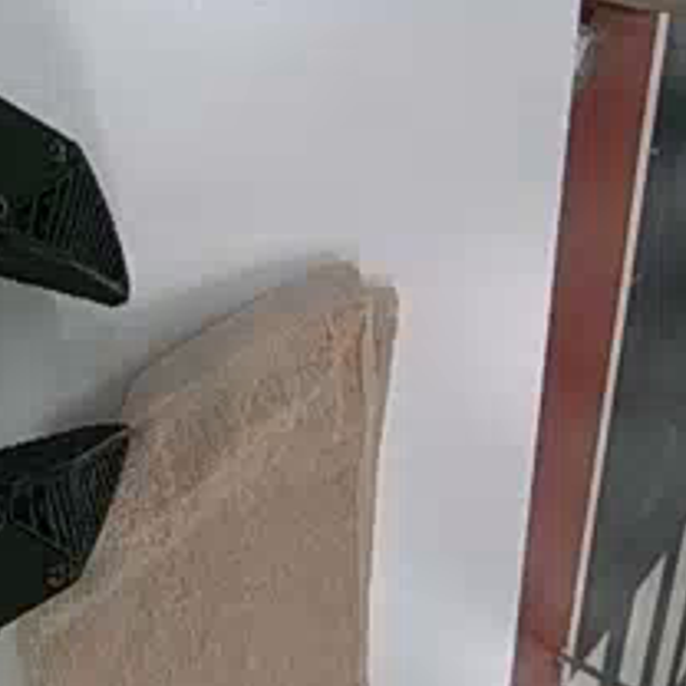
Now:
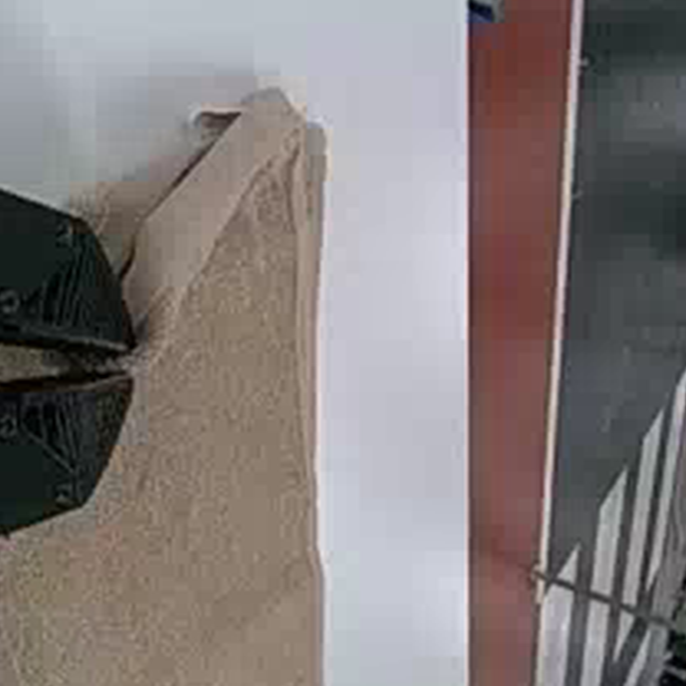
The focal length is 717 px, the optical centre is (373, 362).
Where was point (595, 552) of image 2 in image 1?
[625, 640]
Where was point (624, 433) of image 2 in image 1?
[666, 518]
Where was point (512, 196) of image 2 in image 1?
[572, 275]
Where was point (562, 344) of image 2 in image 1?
[609, 424]
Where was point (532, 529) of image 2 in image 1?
[562, 609]
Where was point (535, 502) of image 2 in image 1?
[569, 582]
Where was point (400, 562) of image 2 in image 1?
[445, 678]
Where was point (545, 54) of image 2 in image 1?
[616, 140]
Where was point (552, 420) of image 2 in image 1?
[593, 499]
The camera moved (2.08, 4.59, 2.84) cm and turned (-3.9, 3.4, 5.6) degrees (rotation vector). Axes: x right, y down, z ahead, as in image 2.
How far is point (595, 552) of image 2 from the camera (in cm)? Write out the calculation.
Match in image 1: (625, 640)
Lens distortion: small
Corrected for the turn = (625, 640) rotated by (3.9, -3.4, -5.6) degrees = (596, 558)
Disparity in y = 558 − 552 = 6 px, too small to triangulate
Depth ≈ 467.0 cm
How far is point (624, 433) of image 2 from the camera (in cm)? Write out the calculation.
Match in image 1: (666, 518)
Lens distortion: small
Corrected for the turn = (666, 518) rotated by (3.9, -3.4, -5.6) degrees = (626, 439)
Disparity in y = 439 − 433 = 6 px, too small to triangulate
Depth ≈ 472.0 cm
